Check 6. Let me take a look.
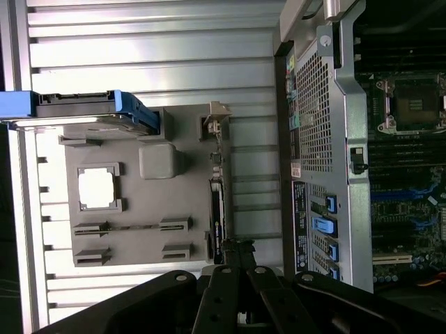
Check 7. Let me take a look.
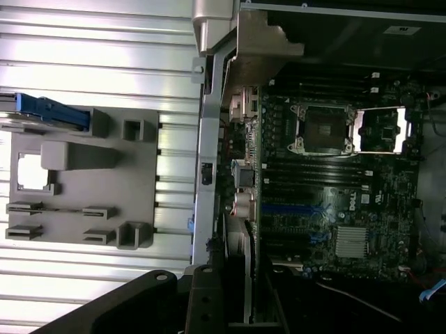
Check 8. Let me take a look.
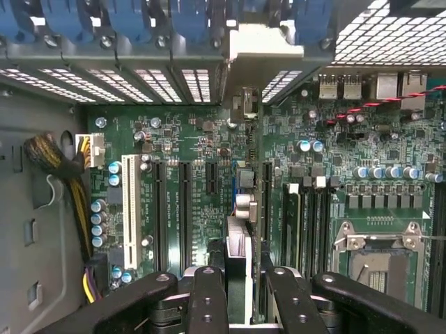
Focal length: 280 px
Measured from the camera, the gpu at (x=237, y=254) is 12.5 cm away.
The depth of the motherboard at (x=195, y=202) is 21.6 cm.
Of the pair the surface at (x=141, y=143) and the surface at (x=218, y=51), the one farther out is the surface at (x=141, y=143).
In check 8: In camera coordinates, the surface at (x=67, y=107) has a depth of 19.2 cm.
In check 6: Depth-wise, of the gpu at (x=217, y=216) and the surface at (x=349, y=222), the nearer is the surface at (x=349, y=222).
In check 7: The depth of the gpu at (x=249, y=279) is 12.3 cm.
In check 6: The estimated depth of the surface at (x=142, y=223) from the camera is 36.7 cm.
